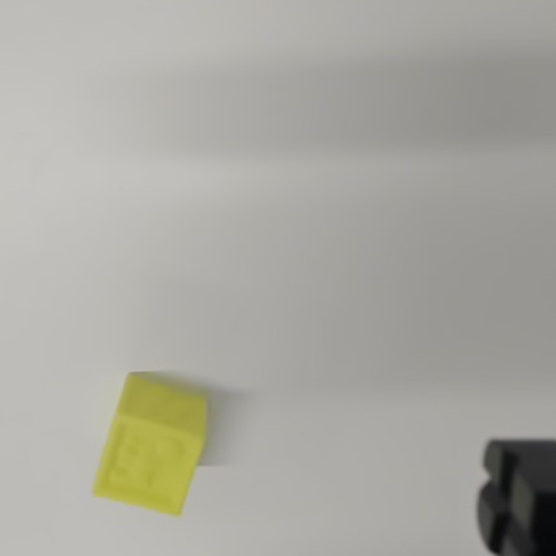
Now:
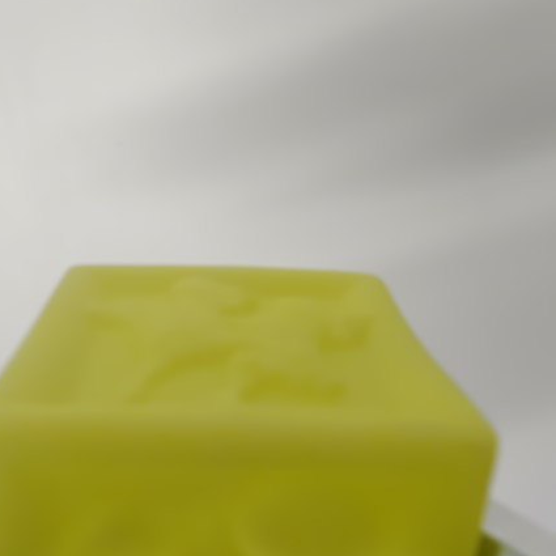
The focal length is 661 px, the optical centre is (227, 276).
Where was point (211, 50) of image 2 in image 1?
[164, 316]
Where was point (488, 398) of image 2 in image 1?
out of view
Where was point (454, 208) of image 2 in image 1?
[325, 477]
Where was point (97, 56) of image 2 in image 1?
[71, 298]
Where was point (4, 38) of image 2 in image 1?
out of view
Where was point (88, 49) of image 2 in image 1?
[65, 290]
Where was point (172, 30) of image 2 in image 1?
[136, 294]
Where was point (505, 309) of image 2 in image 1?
out of view
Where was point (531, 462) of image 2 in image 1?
out of view
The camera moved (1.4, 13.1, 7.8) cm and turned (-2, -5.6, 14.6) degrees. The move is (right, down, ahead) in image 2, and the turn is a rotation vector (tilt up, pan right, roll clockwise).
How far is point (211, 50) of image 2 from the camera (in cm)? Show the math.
Match in image 1: (164, 316)
Lens distortion: small
Corrected for the turn = (164, 316) rotated by (2, 5.6, -14.6) degrees = (237, 299)
Disparity in y = 299 - 50 = 249 px
Pixels from centre = 299 - 276 = 23 px
Depth = (focal length * move down - pixels from centre * move ahead) / disparity = (661 * 13.1 - 23 * 7.8) / 249 = (8659.1 - 179.4) / 249 = 8479.7 / 249 = 34.1 cm
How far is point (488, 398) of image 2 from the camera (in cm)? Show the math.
Match in image 1: out of view, so can't triangulate
Estimated depth: about 39.9 cm
